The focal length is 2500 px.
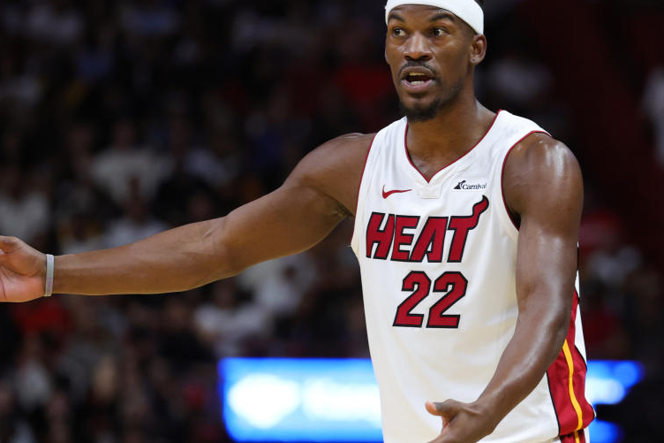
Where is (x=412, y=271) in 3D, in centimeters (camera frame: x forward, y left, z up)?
(910, -29, -18)

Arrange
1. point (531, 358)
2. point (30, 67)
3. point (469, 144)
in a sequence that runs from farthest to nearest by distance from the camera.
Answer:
point (30, 67) > point (469, 144) > point (531, 358)

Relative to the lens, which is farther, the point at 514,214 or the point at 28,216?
the point at 28,216

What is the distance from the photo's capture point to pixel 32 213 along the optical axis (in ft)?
80.6

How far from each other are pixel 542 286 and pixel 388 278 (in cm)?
113

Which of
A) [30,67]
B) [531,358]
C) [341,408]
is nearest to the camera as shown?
[531,358]

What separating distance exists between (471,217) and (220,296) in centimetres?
1494

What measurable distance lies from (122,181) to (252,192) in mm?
1447

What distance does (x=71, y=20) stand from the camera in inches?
1137

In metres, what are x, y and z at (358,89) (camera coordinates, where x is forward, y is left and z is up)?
(29.16, -0.30, 1.53)

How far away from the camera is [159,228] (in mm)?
24646

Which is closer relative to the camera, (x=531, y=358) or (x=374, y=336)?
(x=531, y=358)

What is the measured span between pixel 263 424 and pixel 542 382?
13047 millimetres

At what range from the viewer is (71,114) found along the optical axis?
1058 inches

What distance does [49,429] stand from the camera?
21157 millimetres

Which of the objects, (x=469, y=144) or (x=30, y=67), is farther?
(x=30, y=67)

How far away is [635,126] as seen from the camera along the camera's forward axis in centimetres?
3073

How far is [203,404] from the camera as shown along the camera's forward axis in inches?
868

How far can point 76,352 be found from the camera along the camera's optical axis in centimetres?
2230

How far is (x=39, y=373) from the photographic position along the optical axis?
2189cm

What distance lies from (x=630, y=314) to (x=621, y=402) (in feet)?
6.78

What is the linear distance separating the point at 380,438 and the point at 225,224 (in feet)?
38.7

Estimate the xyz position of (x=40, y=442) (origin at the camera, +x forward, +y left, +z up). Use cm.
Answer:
(2103, 245, -186)
